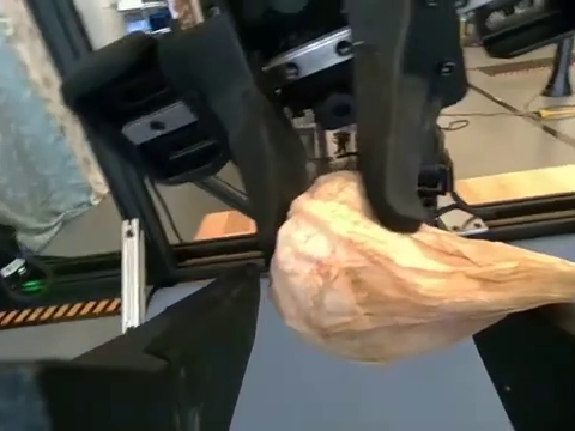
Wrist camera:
1. hey which is further back, the point at [120, 194] or the point at [158, 329]
Probably the point at [120, 194].
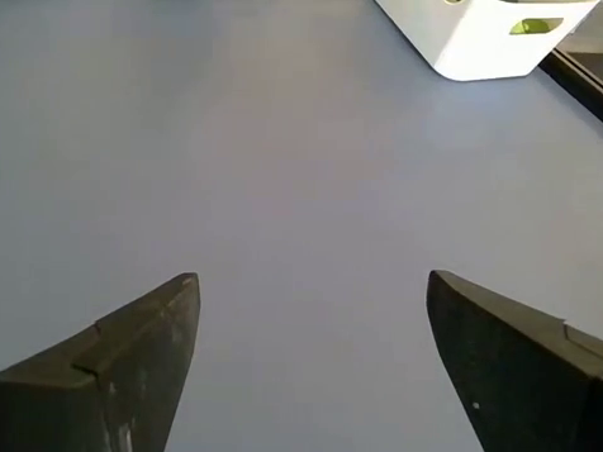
2. hey which is further back, the point at [352, 426] or the point at [540, 277]
Probably the point at [540, 277].
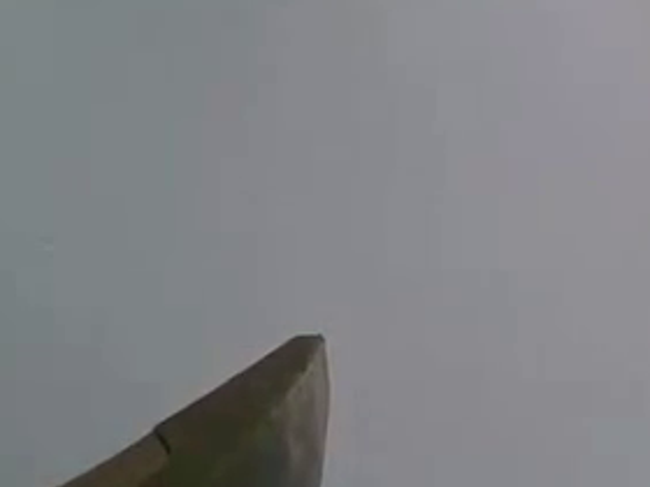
3. hey which is further back, the point at [328, 339] or the point at [528, 133]
Probably the point at [528, 133].
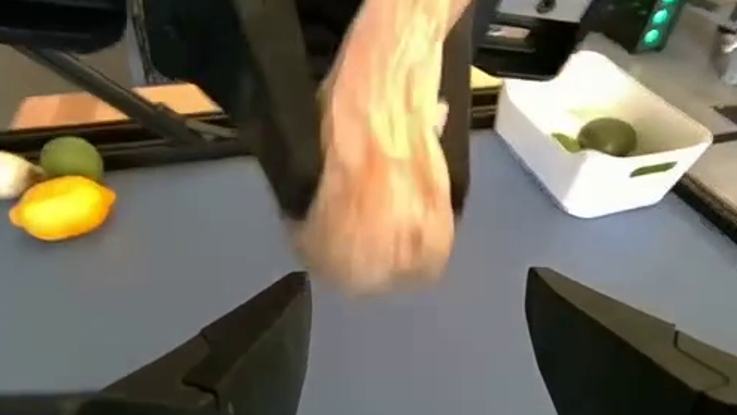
4. hey which is further back, the point at [576, 360] or the point at [91, 151]
Probably the point at [91, 151].
